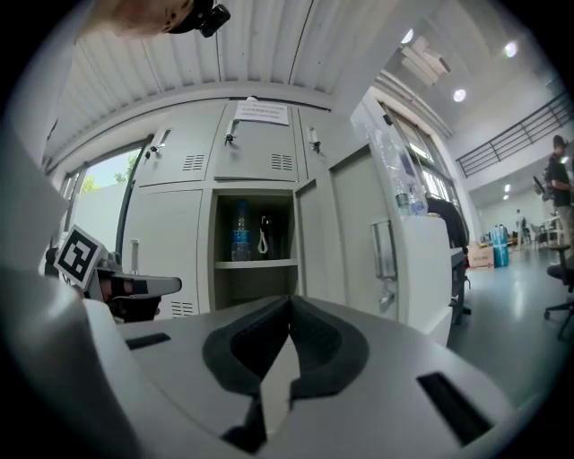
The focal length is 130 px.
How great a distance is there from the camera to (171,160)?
0.344 m

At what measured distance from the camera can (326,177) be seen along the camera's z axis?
29.5 centimetres

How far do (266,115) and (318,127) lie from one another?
0.223m

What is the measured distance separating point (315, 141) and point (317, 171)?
0.142 meters

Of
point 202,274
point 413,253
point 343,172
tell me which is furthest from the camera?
point 413,253

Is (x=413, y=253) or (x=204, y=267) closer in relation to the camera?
(x=204, y=267)

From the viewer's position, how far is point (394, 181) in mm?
539

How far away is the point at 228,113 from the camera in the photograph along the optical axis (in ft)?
1.401

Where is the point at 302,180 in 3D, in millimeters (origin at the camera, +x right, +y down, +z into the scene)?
(43, -157, 419)

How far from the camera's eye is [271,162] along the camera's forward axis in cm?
40.7

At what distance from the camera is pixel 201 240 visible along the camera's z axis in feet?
1.060

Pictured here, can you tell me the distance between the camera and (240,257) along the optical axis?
445 millimetres

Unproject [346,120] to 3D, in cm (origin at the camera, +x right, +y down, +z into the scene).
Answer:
(29.7, -56.5, 56.0)

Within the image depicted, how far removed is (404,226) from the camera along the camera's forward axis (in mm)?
396

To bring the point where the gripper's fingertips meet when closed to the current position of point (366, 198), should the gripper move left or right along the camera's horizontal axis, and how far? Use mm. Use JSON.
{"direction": "right", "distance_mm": 147}

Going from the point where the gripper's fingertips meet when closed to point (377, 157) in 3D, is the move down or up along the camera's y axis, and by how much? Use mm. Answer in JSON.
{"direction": "up", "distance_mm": 181}

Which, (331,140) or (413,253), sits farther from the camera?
(331,140)

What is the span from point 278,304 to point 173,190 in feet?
1.488

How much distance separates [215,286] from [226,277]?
0.139m

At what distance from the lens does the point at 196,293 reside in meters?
0.293

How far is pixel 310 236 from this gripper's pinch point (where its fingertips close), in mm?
267

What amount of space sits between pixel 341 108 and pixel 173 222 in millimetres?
1814

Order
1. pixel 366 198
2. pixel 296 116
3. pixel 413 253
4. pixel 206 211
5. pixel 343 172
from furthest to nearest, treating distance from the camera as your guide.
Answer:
pixel 296 116 → pixel 413 253 → pixel 206 211 → pixel 343 172 → pixel 366 198

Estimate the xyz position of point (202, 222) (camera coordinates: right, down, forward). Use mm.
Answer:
(-238, -18, 333)

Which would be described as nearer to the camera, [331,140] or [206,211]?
[206,211]

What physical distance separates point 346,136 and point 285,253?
1.934 feet

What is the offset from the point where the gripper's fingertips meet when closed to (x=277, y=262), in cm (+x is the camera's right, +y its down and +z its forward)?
(-2.7, 4.3, 28.1)
